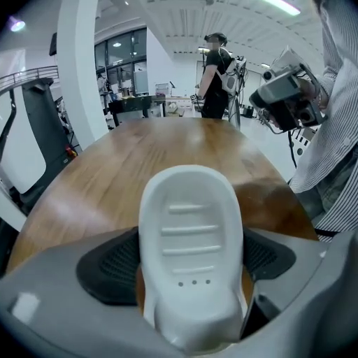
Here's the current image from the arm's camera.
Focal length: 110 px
The distance from the camera to the point at (x=126, y=200) comes out to 15 centimetres.
Out of the point at (x=212, y=217) and the point at (x=104, y=140), the one further from the camera is the point at (x=104, y=140).
The distance separating the point at (x=212, y=217) and the point at (x=179, y=199) is roughly 4 centimetres.
The point at (x=117, y=173) lies at a distance from the point at (x=104, y=140) of about 23 centimetres.
In camera coordinates, the point at (x=184, y=194) has a depth of 10 centimetres.
